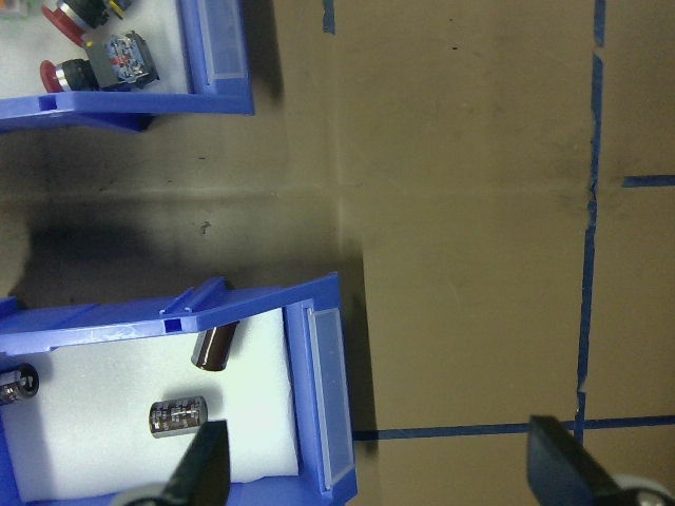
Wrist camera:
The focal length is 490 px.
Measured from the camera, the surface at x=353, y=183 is 0.438 meters away.
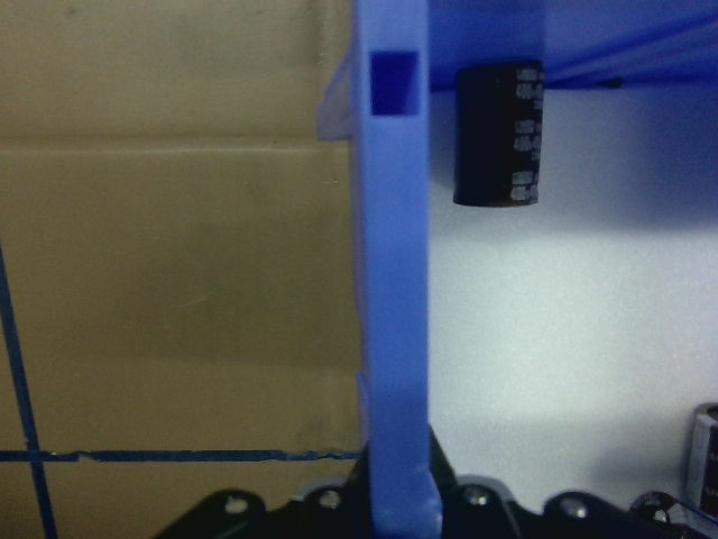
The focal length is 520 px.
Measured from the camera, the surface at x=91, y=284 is 0.371 meters away.
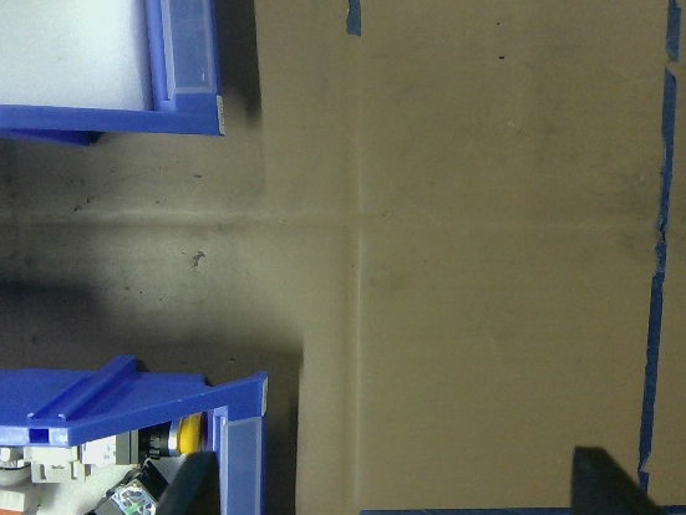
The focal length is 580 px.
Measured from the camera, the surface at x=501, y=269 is 0.438 meters away.
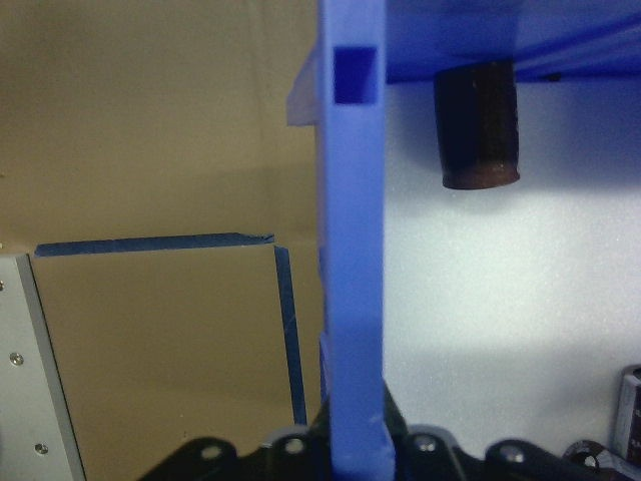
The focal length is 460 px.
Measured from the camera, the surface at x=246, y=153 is 0.317 meters away.
